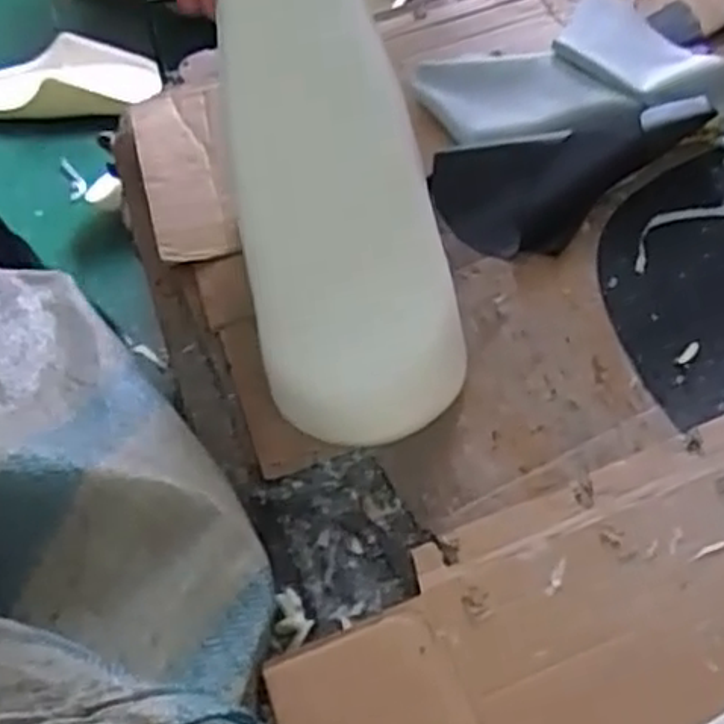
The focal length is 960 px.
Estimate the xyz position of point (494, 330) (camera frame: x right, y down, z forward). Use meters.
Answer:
(0.115, -0.028, 0.825)

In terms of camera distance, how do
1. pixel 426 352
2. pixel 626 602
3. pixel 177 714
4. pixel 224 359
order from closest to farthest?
pixel 177 714 → pixel 626 602 → pixel 426 352 → pixel 224 359

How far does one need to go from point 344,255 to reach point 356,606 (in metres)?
0.281

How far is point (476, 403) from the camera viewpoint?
2.589 ft

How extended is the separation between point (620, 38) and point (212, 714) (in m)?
0.791

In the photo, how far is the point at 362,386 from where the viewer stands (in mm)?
758

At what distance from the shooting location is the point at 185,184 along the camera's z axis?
97.5 centimetres

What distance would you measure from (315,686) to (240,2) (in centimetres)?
62.1

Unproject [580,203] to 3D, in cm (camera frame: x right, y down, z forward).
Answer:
(20.2, -14.6, 87.0)

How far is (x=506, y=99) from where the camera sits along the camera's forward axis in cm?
94.5

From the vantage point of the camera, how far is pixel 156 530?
722mm

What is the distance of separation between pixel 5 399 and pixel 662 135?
24.87 inches

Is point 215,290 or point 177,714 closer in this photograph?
point 177,714

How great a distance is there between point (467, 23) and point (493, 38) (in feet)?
0.160

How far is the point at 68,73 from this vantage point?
230.3 centimetres

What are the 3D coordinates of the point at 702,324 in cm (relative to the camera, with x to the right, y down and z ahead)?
(28.9, -3.2, 80.4)

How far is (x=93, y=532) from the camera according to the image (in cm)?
72.2

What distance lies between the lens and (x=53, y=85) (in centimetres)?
230.1

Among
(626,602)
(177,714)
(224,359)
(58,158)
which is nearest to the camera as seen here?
(177,714)

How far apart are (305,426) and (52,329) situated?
0.282 m

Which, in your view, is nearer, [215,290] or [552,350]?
[552,350]

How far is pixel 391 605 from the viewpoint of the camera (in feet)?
2.312

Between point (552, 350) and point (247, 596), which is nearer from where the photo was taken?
point (247, 596)
